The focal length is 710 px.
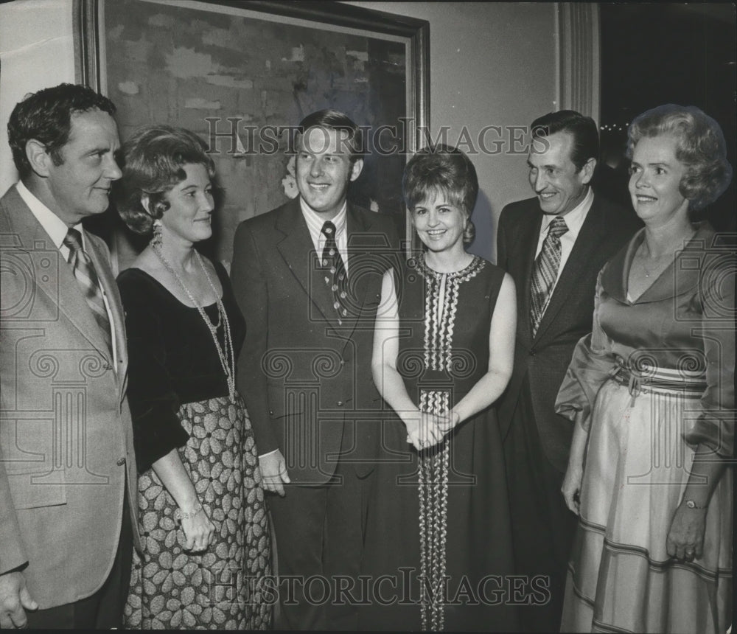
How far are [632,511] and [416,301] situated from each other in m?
0.94

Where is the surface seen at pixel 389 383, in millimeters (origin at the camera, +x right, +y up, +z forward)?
(66, -211, 2256)

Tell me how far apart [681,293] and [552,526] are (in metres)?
0.85

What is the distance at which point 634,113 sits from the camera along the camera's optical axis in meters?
2.29

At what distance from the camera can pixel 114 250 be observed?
2.23 m

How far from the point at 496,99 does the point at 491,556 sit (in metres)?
1.48

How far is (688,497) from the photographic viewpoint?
2.19 metres

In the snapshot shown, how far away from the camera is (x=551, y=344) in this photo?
2279mm

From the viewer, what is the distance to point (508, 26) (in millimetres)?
2350

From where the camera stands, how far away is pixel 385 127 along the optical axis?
2305 mm

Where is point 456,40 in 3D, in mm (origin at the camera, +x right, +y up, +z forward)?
(288, 906, 2338)

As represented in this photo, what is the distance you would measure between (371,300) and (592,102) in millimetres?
972

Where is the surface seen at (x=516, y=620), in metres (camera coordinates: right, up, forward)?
(0.49, -1.00, 2.35)

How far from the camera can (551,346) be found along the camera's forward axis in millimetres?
2279

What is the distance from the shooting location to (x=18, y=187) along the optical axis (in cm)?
209

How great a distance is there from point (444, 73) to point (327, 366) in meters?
1.03

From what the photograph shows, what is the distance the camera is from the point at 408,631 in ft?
7.64

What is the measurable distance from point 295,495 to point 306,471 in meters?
0.09
